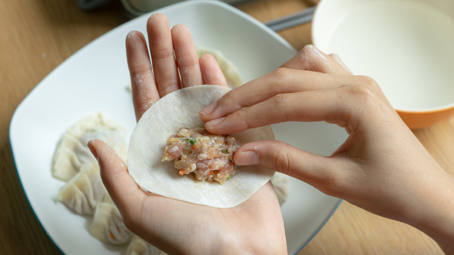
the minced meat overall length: 4.6 centimetres.
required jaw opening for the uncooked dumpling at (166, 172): 8.8 centimetres.
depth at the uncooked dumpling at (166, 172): 29.6 centimetres.
